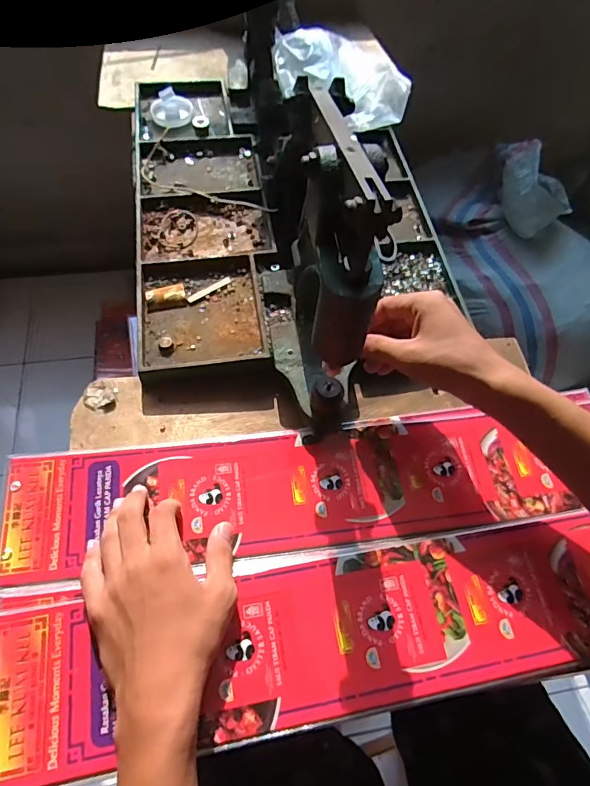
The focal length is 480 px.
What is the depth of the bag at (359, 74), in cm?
69.8
